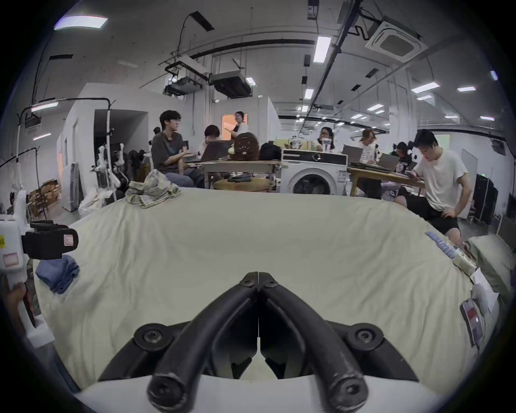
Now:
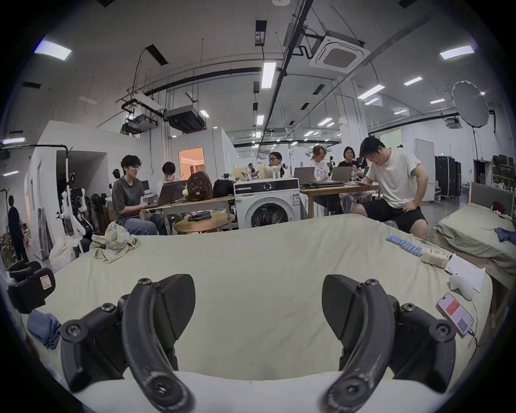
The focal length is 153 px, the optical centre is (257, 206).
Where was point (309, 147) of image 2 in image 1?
[354, 131]
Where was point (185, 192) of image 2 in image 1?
[231, 150]
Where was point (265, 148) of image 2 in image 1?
[309, 123]
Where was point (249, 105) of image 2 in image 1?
[298, 77]
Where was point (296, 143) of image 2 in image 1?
[342, 124]
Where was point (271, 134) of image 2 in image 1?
[318, 110]
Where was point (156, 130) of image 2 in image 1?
[200, 93]
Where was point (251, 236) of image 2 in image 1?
[296, 201]
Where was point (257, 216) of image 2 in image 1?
[298, 187]
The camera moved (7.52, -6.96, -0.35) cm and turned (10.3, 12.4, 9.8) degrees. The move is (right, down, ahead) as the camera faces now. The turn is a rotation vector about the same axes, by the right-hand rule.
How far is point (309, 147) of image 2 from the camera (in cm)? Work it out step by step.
In image 1: (354, 131)
Lens distortion: too large to triangulate
Estimated depth ~ 780.7 cm
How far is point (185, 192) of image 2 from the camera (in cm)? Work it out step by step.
In image 1: (231, 150)
Lens distortion: too large to triangulate
Estimated depth ~ 130.1 cm
